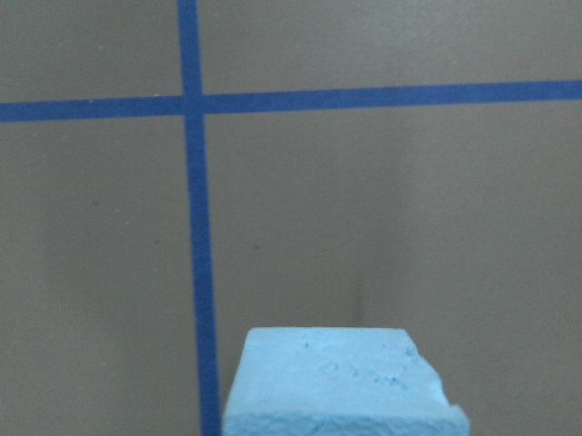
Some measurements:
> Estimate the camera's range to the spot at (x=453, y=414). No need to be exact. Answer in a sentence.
The spot at (x=453, y=414) appears at a camera distance of 12 centimeters.
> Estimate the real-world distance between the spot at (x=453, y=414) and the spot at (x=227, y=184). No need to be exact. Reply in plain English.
Straight-line distance, the spot at (x=453, y=414) to the spot at (x=227, y=184): 14 centimeters.
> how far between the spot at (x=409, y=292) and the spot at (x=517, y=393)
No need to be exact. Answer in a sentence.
A straight line from the spot at (x=409, y=292) to the spot at (x=517, y=393) would be 7 centimeters long.
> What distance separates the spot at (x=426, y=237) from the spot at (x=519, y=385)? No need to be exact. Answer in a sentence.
As the crow flies, the spot at (x=426, y=237) to the spot at (x=519, y=385) is 8 centimeters.
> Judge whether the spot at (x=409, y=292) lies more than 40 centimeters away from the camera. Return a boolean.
false
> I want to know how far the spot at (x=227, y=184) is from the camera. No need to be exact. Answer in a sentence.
The spot at (x=227, y=184) is at a depth of 21 centimeters.
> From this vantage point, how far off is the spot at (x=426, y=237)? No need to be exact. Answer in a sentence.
The camera is separated from the spot at (x=426, y=237) by 20 centimeters.
